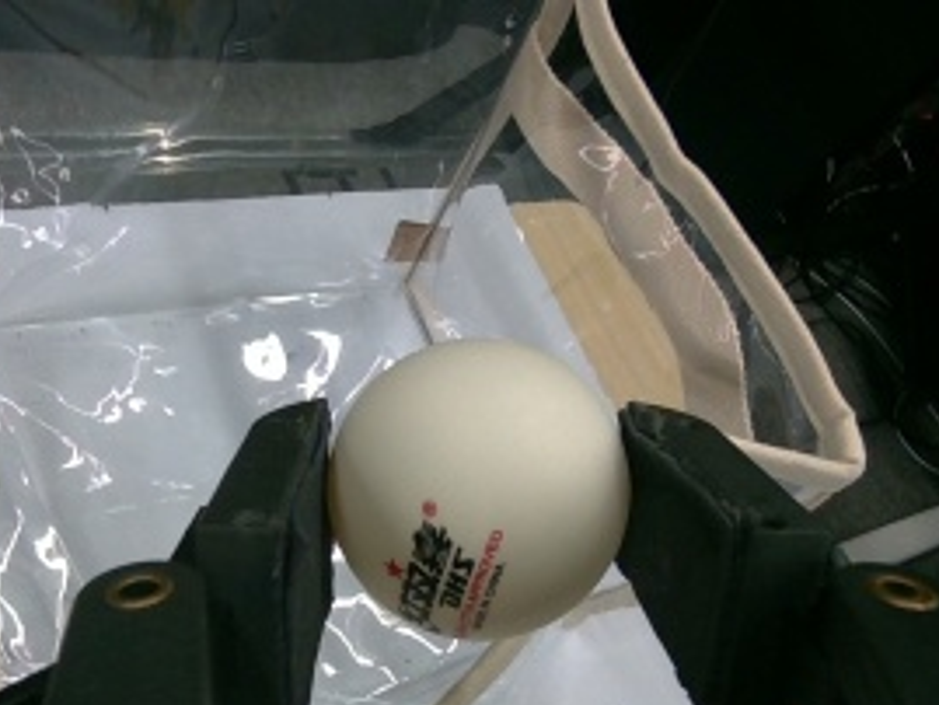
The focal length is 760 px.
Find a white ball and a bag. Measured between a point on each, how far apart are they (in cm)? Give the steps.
White ball: at (479, 486), depth ~ 7.3 cm
Bag: at (92, 253), depth ~ 36.7 cm
Difference in the image plane ~ 18.4 cm
Depth difference = 36.7 - 7.3 = 29.4 cm
Distance = sqrt(difference in the image plane**2 + depth difference**2) = sqrt(18.4**2 + 29.4**2) = 34.7 cm
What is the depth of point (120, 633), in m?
0.06
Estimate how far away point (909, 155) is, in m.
1.59
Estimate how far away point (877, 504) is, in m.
1.44
